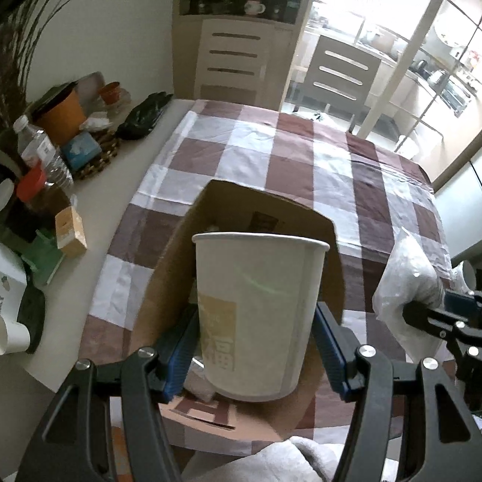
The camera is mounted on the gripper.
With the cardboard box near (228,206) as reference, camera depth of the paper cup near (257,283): closer.
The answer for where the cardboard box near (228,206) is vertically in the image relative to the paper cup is up.
